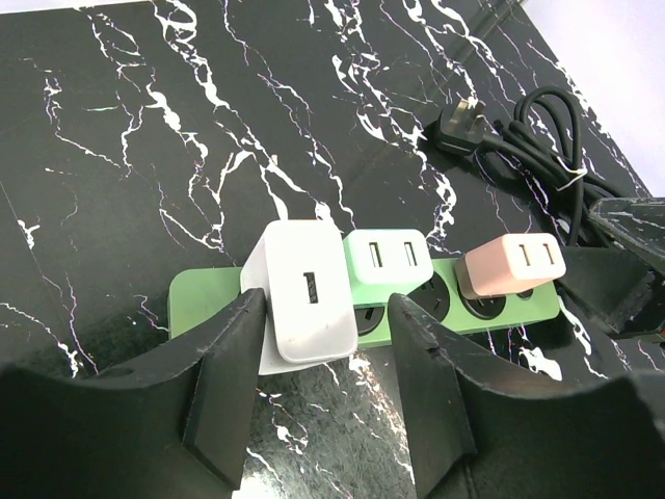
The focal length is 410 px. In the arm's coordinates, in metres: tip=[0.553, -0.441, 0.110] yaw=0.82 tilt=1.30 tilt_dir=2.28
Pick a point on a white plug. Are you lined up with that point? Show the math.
White plug: pixel (296, 262)
Spot straight below the gripper: (328, 305)
Gap right in the image ≈ -0.017 m
Gap up in the image ≈ 0.010 m
Image right, in the arm's axes = (cos(yaw), sin(yaw)) = (cos(0.82), sin(0.82)) = (0.682, 0.731)
Image up, in the arm's axes = (-sin(yaw), cos(yaw)) = (-0.731, 0.682)
Move = gap right · image right + gap up · image up = -0.017 · (0.682, 0.731) + 0.010 · (-0.731, 0.682) = (-0.019, -0.006) m
New position = tip + move = (0.553, -0.441) + (-0.019, -0.006) = (0.534, -0.447) m
Length of the move = √((-0.019)² + (-0.006)²) = 0.01992 m
Lined up (within 0.02 m)? 0.01992 < 0.02, so yes
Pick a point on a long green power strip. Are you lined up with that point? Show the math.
Long green power strip: pixel (202, 291)
Spot straight below the gripper: (328, 305)
Gap right in the image ≈ -0.042 m
Gap up in the image ≈ 0.017 m
Image right, in the arm's axes = (cos(yaw), sin(yaw)) = (cos(0.82), sin(0.82)) = (0.682, 0.731)
Image up, in the arm's axes = (-sin(yaw), cos(yaw)) = (-0.731, 0.682)
Move = gap right · image right + gap up · image up = -0.042 · (0.682, 0.731) + 0.017 · (-0.731, 0.682) = (-0.041, -0.019) m
New position = tip + move = (0.553, -0.441) + (-0.041, -0.019) = (0.512, -0.460) m
Length of the move = √((-0.041)² + (-0.019)²) = 0.045 m
Lined up (within 0.02 m)? 0.045 ≥ 0.02, so no
